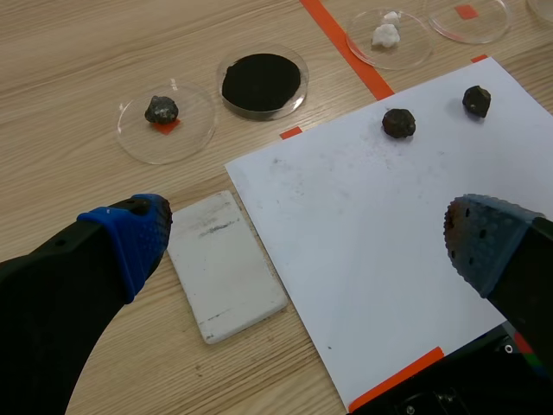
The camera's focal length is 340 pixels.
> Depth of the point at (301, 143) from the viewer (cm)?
Roughly 30.3 cm
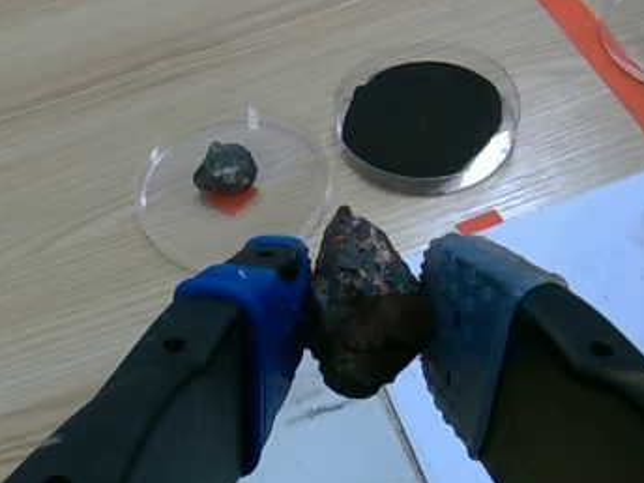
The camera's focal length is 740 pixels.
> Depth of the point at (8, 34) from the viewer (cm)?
Roughly 43.6 cm
